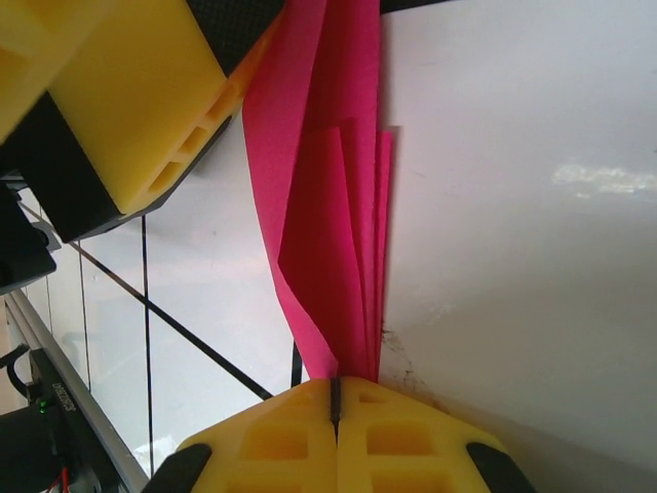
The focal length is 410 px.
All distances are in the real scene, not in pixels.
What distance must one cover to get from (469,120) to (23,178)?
3.80 inches

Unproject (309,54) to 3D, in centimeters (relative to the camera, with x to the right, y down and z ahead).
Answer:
(-0.4, -3.8, 7.8)

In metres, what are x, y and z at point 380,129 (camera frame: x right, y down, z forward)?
(0.010, -0.024, 0.080)

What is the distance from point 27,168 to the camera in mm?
89

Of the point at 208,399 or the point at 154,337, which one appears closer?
the point at 208,399

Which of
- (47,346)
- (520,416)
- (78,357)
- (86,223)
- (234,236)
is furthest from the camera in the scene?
(47,346)

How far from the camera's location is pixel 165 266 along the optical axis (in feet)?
0.521

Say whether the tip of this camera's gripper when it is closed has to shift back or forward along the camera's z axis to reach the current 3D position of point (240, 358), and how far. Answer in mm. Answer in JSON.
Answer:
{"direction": "forward", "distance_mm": 34}

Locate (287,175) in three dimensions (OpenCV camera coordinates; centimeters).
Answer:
(-0.9, -1.7, 9.0)

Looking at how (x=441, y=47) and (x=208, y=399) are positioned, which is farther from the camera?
(x=208, y=399)

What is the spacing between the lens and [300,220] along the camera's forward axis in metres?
0.091

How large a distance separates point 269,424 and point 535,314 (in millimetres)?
48

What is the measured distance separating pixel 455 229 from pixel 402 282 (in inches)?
0.61

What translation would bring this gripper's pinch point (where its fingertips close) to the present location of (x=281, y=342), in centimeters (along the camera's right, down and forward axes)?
(-1.5, -0.9, 1.8)

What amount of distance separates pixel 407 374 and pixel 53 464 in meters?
0.316

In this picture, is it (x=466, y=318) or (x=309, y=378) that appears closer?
(x=466, y=318)

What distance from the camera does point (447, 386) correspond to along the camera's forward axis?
76 mm

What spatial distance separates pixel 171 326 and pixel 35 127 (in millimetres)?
94

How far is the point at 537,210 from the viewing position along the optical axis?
6.1cm

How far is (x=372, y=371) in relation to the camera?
3.41 inches

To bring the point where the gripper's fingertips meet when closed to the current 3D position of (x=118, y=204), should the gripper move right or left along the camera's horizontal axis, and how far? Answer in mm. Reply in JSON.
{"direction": "left", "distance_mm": 49}

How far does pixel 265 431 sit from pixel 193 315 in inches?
3.37

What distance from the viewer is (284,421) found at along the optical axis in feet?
0.231

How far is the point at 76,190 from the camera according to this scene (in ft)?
0.297

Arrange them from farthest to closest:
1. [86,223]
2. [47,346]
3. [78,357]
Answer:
1. [47,346]
2. [78,357]
3. [86,223]

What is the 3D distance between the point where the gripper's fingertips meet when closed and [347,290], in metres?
0.027

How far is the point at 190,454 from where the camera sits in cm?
6.1
